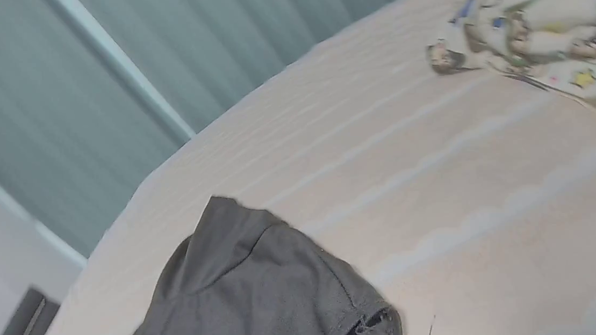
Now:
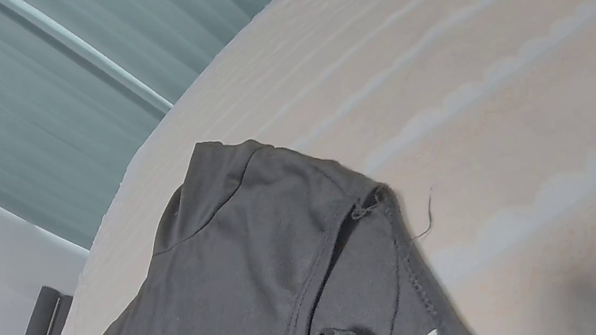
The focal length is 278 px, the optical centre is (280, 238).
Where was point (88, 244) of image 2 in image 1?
[85, 254]
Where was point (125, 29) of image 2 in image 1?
[160, 54]
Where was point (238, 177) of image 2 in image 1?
[249, 247]
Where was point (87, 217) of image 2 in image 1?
[89, 227]
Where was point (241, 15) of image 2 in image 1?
[271, 55]
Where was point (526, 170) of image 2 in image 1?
[526, 315]
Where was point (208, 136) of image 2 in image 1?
[223, 186]
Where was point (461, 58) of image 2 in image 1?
[485, 175]
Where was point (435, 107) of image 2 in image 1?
[451, 226]
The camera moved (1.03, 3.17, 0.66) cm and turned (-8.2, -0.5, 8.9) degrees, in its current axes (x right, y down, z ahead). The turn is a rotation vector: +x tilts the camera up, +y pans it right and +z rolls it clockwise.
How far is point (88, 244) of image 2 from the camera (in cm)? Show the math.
In image 1: (85, 254)
Lens distortion: too large to triangulate
Estimated depth ~ 213.7 cm
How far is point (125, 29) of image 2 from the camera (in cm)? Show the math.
In image 1: (160, 54)
Lens distortion: too large to triangulate
Estimated depth ~ 106.6 cm
